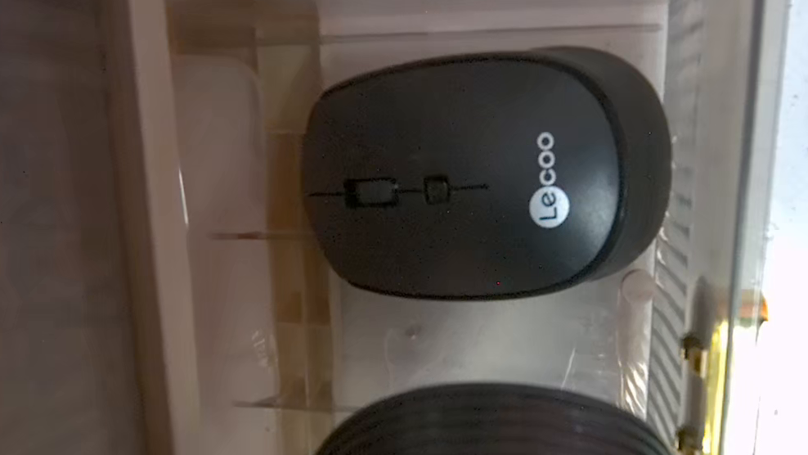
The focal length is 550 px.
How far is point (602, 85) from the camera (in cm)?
12.8
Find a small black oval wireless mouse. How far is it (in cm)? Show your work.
Pixel: (487, 168)
Edge pixels: (304, 192), (669, 160)
Span in the image = sqrt((669 - 304)^2 + (192 - 160)^2) = 366 px
Physical span ≈ 9.6 cm
Distance = focal length * physical span / span in the image = 550 * 9.6 / 366 = 14.4 cm
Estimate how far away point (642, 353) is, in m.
0.181
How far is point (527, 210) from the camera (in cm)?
13.2
